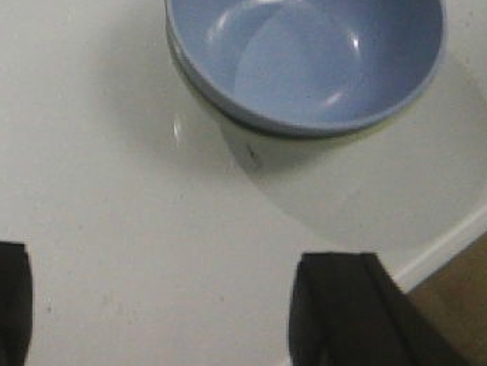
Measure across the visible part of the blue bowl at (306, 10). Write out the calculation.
Physical size ≈ 12.8 cm
Edge pixels: (167, 13), (442, 13)
Apparent size = 442 − 167 = 275 px
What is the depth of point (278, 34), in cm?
38.3
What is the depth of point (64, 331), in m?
0.339
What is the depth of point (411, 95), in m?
0.305
